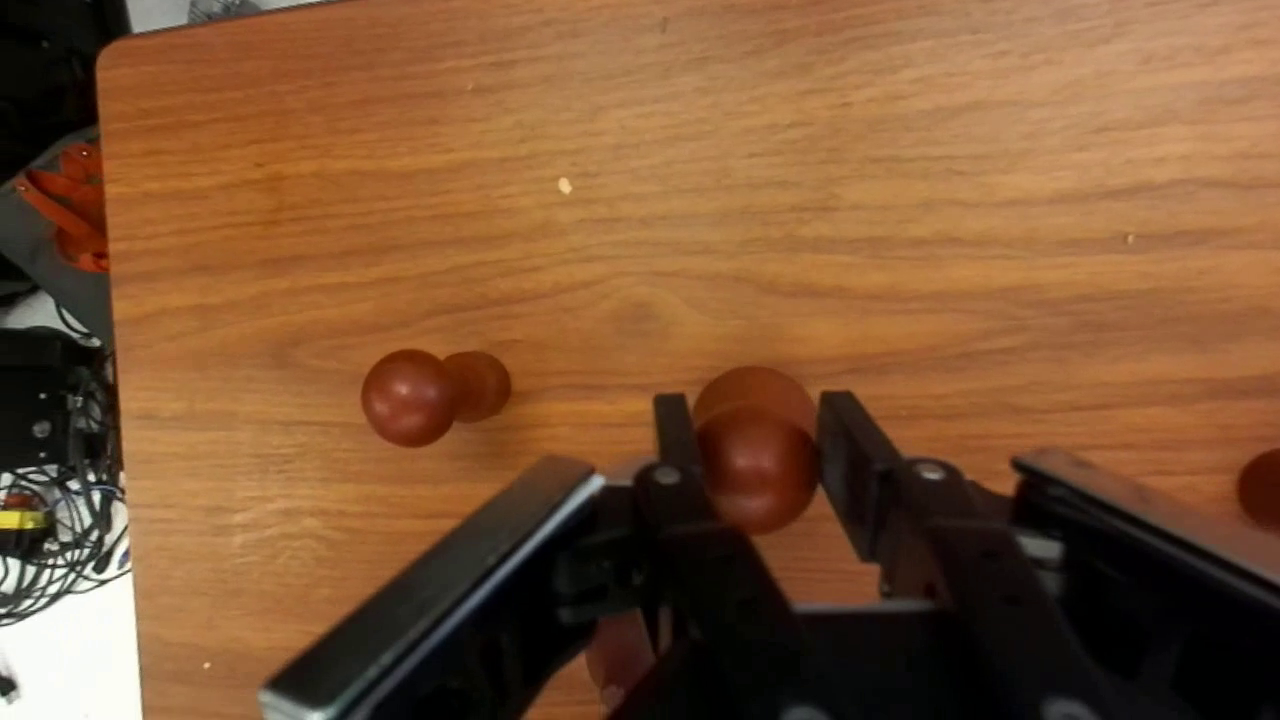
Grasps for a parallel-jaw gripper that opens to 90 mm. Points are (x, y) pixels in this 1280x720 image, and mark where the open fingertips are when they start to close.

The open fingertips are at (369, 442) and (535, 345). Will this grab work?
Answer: Yes

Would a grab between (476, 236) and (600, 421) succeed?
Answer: No

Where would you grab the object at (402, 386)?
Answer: [[430, 314], [463, 469]]

